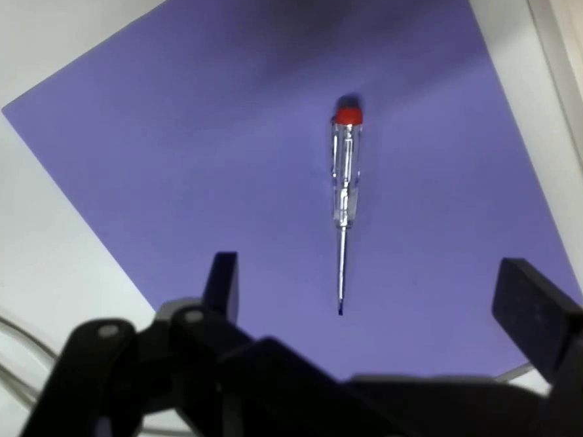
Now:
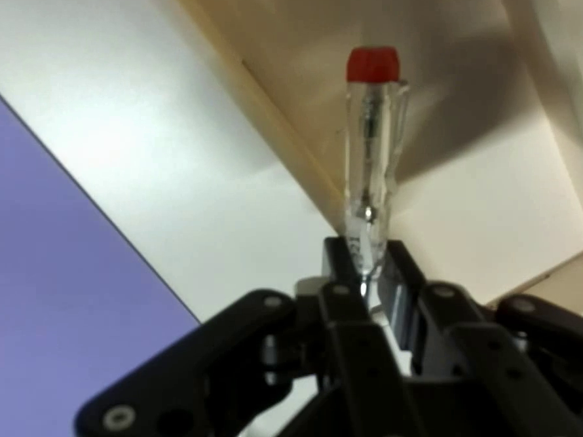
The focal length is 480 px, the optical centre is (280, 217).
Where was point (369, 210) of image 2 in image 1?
moved
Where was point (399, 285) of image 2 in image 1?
on the gripper
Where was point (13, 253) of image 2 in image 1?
[475, 203]
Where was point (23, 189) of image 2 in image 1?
[499, 158]
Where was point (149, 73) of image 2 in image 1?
out of view
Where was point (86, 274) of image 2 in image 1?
[513, 222]
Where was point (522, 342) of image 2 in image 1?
on the gripper
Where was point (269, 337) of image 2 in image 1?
on the gripper
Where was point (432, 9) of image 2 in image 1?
out of view
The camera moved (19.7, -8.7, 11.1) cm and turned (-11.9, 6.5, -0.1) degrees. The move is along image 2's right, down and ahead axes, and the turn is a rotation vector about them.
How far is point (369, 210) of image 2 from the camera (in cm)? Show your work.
In image 1: it moved, so can't triangulate
Depth ≈ 15.6 cm
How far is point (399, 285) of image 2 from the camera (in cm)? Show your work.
In image 1: it moves with the camera, so can't triangulate
Depth ≈ 14.4 cm
